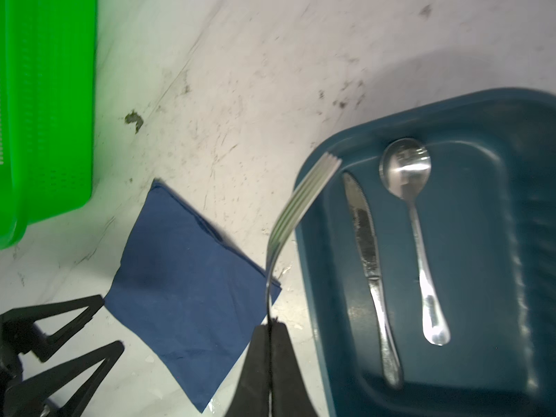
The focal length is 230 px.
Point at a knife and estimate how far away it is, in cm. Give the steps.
Pixel: (360, 213)
Opposite edges: (352, 175), (396, 388)
Span in the image = √((396 − 352)² + (388 − 175)²) = 217 px
True span ≈ 18.6 cm
Distance from the camera = focal length × true span / span in the image = 230 × 18.6 / 217 = 19.7 cm
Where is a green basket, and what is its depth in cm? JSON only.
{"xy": [15, 48], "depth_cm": 21.9}
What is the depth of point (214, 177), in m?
0.267
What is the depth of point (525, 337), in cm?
17.7
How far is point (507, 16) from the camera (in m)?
0.169
